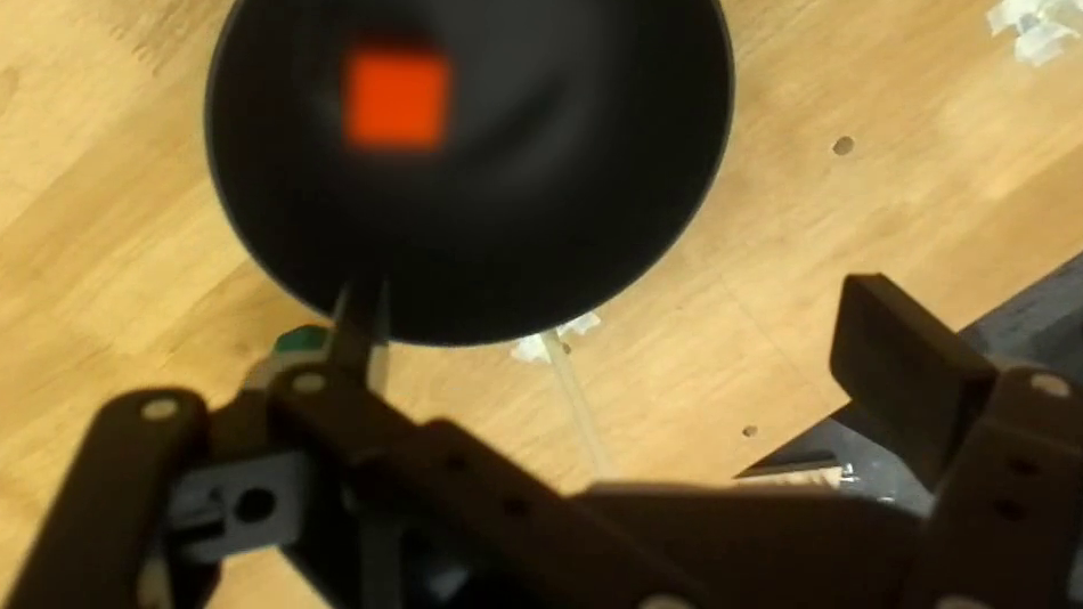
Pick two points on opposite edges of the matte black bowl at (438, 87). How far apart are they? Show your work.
Physical size ≈ 17.0 cm
Opposite edges: (232, 11), (708, 187)
Size in pixels = √((708 − 232)² + (187 − 11)²) = 507 px
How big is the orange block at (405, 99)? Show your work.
Physical size ≈ 3.8 cm
Opposite edges: (344, 97), (447, 101)
Size in pixels = √((447 − 344)² + (101 − 97)²) = 103 px
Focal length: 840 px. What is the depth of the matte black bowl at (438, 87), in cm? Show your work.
Depth = focal length × physical size / size in pixels = 840 × 17.0 / 507 = 28.2 cm
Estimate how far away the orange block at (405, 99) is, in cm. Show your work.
Depth = focal length × physical size / size in pixels = 840 × 3.8 / 103 = 31.0 cm
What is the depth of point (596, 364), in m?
0.416
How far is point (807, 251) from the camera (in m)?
0.400
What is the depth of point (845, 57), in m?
0.350
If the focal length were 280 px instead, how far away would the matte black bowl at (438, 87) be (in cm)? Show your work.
Depth = focal length × physical size / size in pixels = 280 × 17.0 / 507 = 9.4 cm
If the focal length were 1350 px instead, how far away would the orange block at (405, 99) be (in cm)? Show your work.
Depth = focal length × physical size / size in pixels = 1350 × 3.8 / 103 = 49.8 cm
